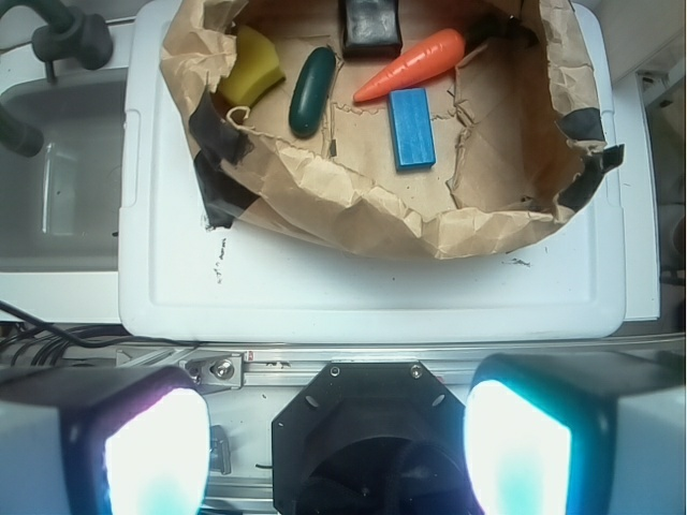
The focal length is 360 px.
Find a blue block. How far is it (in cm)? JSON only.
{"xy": [409, 106], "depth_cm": 27.2}
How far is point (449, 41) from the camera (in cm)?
26.6
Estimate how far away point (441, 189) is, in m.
0.279
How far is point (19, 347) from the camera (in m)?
0.302
